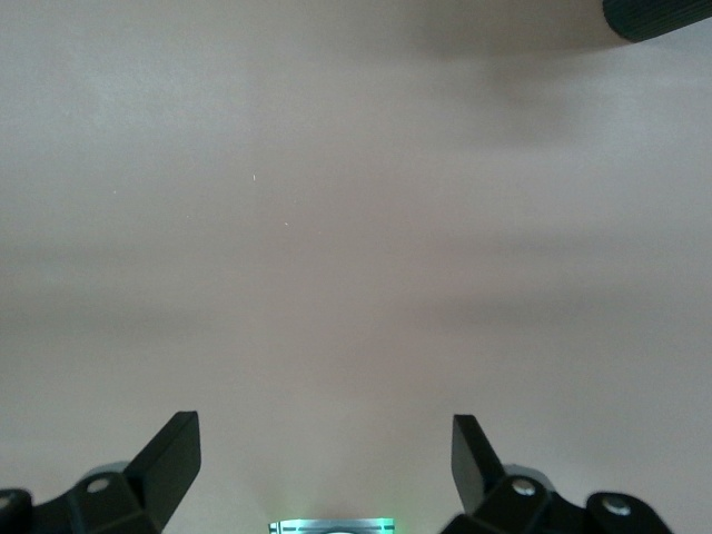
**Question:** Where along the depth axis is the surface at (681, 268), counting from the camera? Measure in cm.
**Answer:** About 56.9 centimetres

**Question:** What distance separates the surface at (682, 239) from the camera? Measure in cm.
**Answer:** About 55.8 centimetres

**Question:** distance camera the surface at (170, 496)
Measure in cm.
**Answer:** About 12.9 centimetres

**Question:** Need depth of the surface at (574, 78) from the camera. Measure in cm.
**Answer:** About 50.3 centimetres

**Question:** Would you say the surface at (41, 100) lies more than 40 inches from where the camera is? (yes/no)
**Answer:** No

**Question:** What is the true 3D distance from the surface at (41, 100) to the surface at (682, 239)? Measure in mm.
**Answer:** About 812 millimetres

